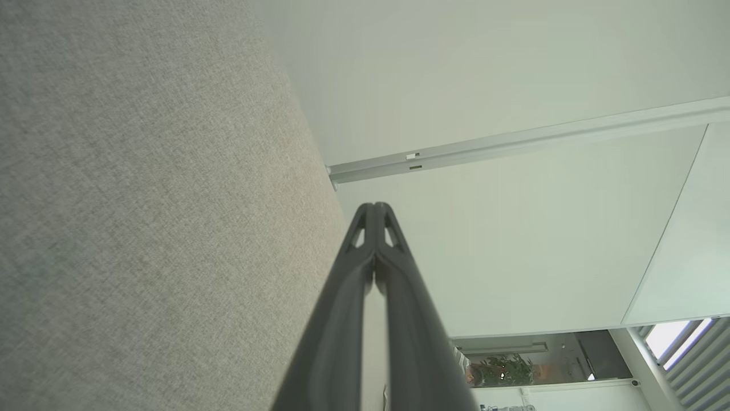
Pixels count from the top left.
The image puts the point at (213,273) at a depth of seven inches.
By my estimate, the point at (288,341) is ten inches from the camera.
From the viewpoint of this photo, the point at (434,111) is twenty-five inches away.
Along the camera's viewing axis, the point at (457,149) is twenty-eight inches out.
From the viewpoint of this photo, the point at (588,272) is thirty-seven inches away.
